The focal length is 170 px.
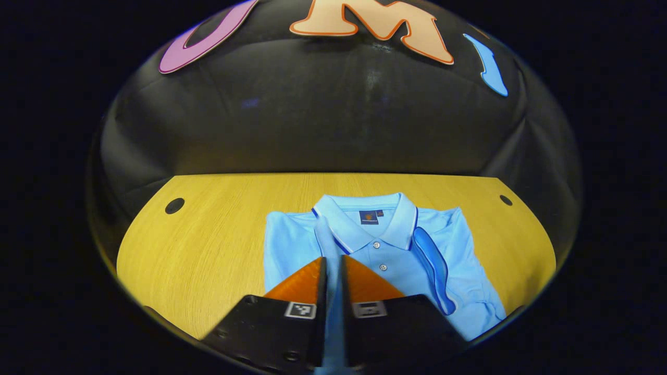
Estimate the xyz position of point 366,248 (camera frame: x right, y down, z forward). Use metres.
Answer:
(0.039, 0.077, 0.180)

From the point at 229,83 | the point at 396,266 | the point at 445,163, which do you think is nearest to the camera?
the point at 396,266

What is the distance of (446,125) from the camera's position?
26.2 cm

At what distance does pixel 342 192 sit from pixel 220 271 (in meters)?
0.23

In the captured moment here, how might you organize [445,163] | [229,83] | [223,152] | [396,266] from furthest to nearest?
[445,163] → [223,152] → [229,83] → [396,266]

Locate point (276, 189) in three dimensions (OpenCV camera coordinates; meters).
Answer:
(-0.099, -0.002, 0.284)

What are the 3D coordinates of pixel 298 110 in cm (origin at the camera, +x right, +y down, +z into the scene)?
(-5.7, -15.0, 24.4)

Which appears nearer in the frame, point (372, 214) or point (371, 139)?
point (372, 214)

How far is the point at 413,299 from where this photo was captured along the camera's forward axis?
0.06 metres

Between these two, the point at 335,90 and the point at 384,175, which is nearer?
the point at 335,90

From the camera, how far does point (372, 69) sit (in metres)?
0.20

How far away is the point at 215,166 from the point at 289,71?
0.27 meters

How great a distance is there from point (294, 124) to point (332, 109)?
71 mm

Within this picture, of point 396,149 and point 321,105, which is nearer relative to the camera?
point 321,105

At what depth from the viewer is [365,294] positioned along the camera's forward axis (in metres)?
0.08

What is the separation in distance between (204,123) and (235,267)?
29.1 cm

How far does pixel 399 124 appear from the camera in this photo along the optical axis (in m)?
0.27

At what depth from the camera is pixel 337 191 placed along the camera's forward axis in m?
0.29

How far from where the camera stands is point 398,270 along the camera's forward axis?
6.01 inches

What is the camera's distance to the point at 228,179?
0.30m

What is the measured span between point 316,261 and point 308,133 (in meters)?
0.23

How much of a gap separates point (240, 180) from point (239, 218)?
11.7 cm

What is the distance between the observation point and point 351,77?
21.0 centimetres
